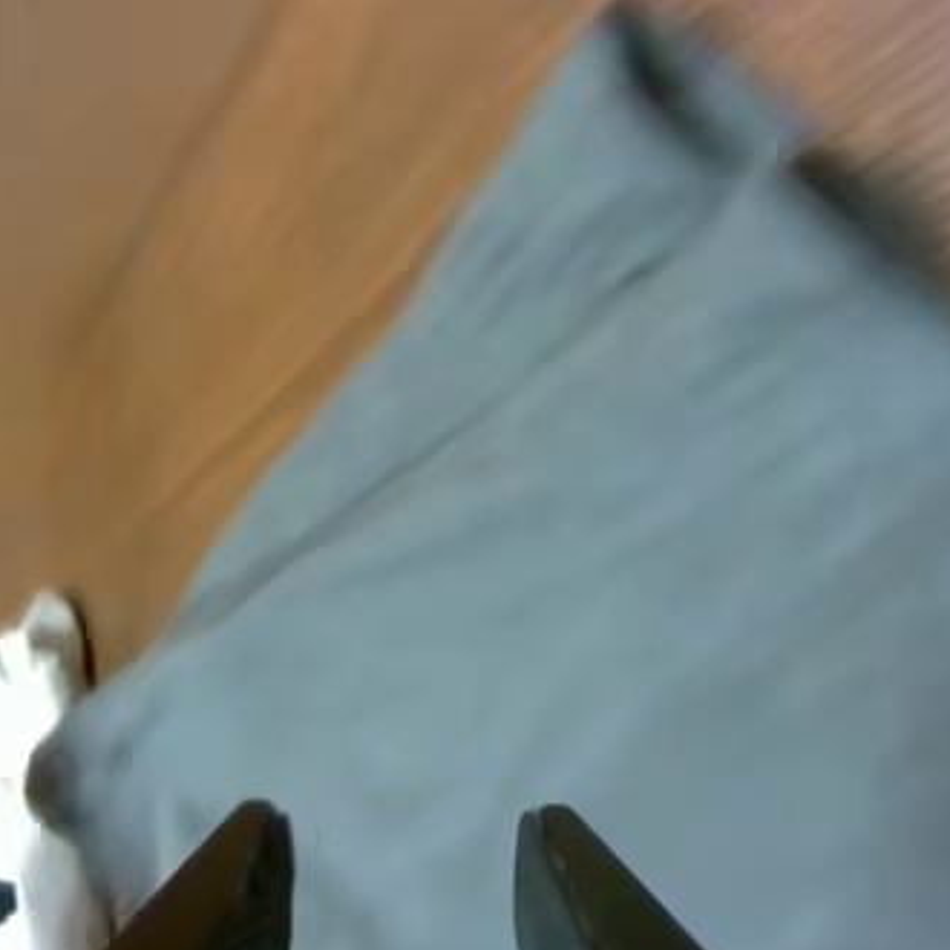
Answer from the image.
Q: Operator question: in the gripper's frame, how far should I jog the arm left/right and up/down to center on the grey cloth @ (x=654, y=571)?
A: Right by 0.064m / down by 0.042m.
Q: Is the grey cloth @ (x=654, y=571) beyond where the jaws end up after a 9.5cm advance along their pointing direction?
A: Yep.
